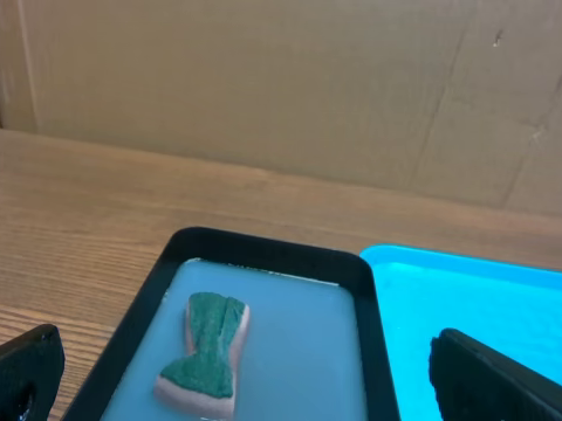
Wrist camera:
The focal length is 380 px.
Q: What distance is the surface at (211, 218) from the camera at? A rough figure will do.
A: Approximately 47 cm.
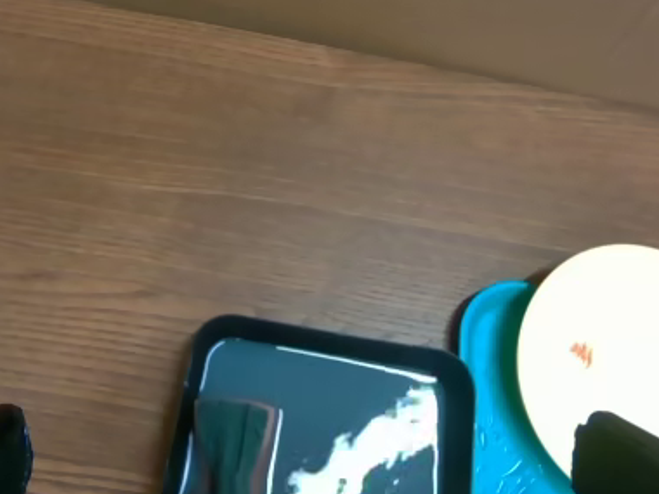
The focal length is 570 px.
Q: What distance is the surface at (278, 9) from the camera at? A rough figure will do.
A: Approximately 49 cm.
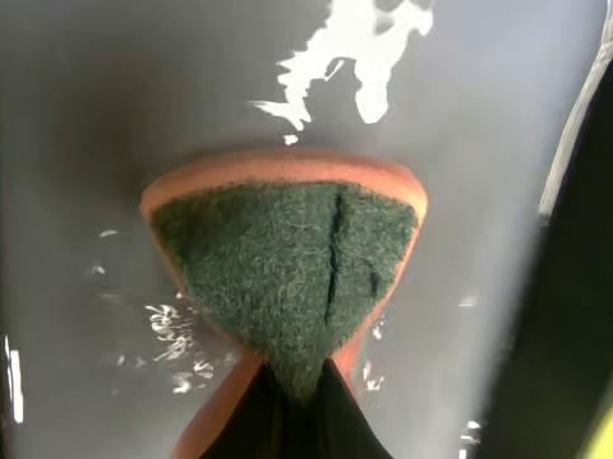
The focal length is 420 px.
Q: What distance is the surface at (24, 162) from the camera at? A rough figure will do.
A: Approximately 10 cm.
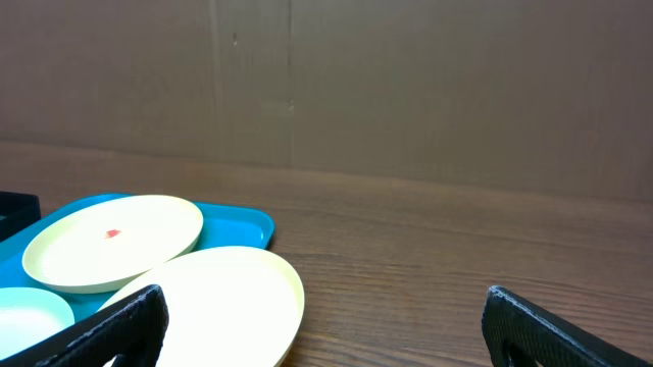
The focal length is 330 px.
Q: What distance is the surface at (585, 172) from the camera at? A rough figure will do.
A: Approximately 55 cm.
